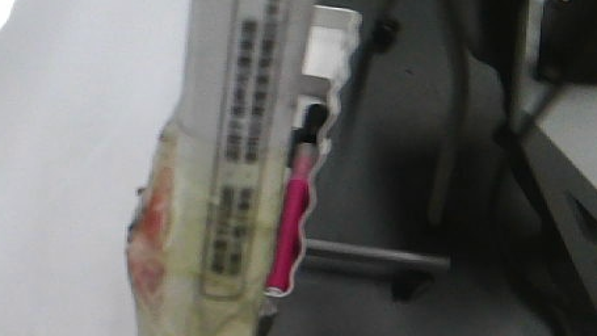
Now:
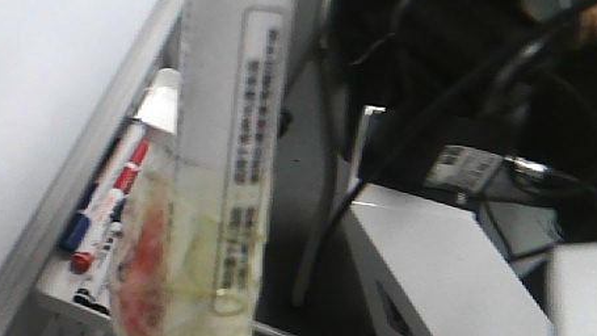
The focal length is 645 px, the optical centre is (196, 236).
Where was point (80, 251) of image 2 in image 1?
hidden
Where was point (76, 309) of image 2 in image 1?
hidden
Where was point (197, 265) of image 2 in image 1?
moved
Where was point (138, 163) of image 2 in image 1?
hidden
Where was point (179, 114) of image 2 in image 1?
moved
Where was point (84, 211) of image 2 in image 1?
hidden
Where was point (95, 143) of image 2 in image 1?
hidden
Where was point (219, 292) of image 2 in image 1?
moved
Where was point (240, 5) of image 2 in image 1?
moved
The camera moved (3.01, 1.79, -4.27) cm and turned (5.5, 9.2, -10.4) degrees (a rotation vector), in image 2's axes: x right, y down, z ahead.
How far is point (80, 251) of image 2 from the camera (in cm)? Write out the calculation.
In image 1: hidden, so can't triangulate
Depth ≈ 49.9 cm
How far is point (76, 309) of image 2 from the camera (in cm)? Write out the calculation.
In image 1: hidden, so can't triangulate
Depth ≈ 47.2 cm
